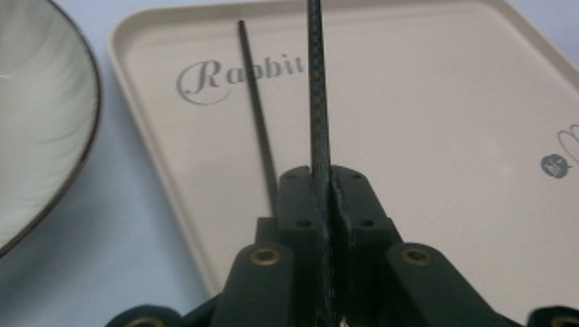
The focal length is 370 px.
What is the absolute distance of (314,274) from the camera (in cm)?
7.6

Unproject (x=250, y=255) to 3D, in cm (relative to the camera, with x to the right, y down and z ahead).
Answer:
(-0.7, 1.8, 7.1)

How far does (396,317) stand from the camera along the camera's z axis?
68 millimetres

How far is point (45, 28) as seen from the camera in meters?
0.170

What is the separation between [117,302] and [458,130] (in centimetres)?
23.0

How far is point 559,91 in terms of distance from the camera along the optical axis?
1.086ft

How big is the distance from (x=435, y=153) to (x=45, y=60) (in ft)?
0.725

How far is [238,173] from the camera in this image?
0.611ft

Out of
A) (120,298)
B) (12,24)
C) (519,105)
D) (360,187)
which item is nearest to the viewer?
(360,187)

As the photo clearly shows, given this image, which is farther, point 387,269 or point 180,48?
point 180,48

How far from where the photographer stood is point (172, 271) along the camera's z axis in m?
0.154

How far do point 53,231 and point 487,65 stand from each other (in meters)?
0.330

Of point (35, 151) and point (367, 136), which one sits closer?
point (35, 151)

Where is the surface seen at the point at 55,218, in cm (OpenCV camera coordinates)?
(-9.6, 2.3, 15.0)

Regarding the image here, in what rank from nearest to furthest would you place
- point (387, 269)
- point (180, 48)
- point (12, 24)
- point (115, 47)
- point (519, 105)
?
point (387, 269) < point (12, 24) < point (115, 47) < point (180, 48) < point (519, 105)

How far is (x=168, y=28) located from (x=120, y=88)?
0.178ft

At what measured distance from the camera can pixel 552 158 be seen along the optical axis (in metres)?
0.274

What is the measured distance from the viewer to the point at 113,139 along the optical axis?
17.7 centimetres

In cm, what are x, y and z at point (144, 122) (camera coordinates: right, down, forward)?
(-7.0, -2.0, 18.0)

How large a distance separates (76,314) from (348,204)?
0.115 metres

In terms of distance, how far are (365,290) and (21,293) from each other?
0.129 m

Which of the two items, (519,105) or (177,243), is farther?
(519,105)

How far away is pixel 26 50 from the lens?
0.171 meters
